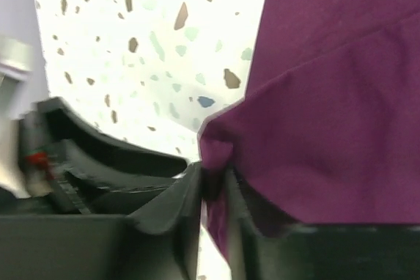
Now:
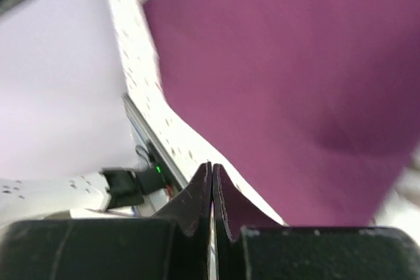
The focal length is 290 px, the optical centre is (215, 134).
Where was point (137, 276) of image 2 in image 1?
on the gripper
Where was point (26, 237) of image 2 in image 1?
on the gripper
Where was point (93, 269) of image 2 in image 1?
on the gripper
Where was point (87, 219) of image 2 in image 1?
on the gripper
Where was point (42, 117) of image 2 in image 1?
out of view
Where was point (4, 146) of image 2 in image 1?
out of view
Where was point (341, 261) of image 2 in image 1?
on the gripper
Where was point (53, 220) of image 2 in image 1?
on the gripper
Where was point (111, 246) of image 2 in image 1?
on the gripper
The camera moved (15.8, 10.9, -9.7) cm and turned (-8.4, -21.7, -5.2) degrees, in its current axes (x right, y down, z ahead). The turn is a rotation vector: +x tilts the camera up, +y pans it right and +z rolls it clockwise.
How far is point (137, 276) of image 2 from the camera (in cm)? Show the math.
Same point in image 1: it moves with the camera, so can't triangulate
Depth ≈ 3.0 cm
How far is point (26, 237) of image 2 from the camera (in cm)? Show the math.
Same point in image 1: it moves with the camera, so can't triangulate
Depth ≈ 3.2 cm
